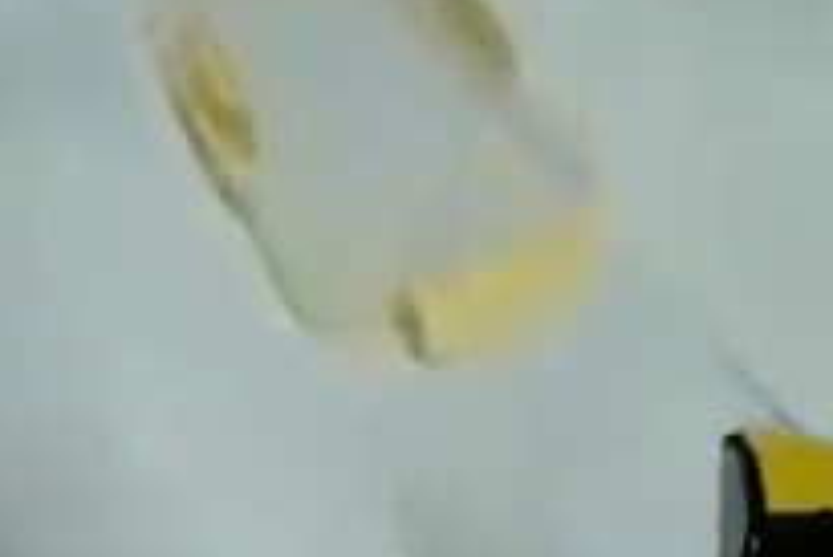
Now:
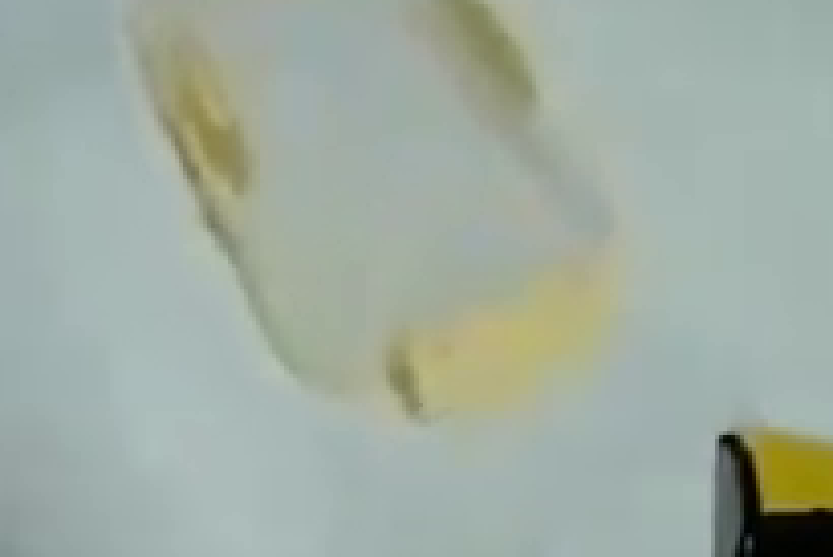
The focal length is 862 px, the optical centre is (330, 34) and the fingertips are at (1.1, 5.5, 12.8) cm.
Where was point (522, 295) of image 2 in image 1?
[513, 247]
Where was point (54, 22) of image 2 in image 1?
[62, 24]
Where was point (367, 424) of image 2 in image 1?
[375, 366]
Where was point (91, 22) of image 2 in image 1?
[99, 21]
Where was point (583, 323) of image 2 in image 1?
[570, 270]
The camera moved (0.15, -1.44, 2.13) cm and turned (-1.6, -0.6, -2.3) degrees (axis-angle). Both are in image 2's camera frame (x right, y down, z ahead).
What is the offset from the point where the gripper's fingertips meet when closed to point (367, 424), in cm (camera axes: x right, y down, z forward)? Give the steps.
Match in image 1: (375, 366)
Lens distortion: too large to triangulate
Estimated depth ≈ 20.2 cm
Right of the camera ≈ 0.9 cm
Down from the camera ≈ 9.9 cm
From the fingertips = (right, down, depth) − fingertips = (0.9, 9.9, 20.2) − (1.1, 5.5, 12.8) = (-0.2, 4.4, 7.4) cm
Between the fingers? no
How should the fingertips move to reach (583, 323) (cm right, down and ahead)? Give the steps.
Match in image 1: (570, 270)
Lens distortion: too large to triangulate
Estimated depth ≈ 22.7 cm
Right of the camera ≈ 7.2 cm
Down from the camera ≈ 8.2 cm
From the fingertips = (right, down, depth) − fingertips = (7.2, 8.2, 22.7) − (1.1, 5.5, 12.8) = (6.1, 2.7, 9.9) cm
Between the fingers? no
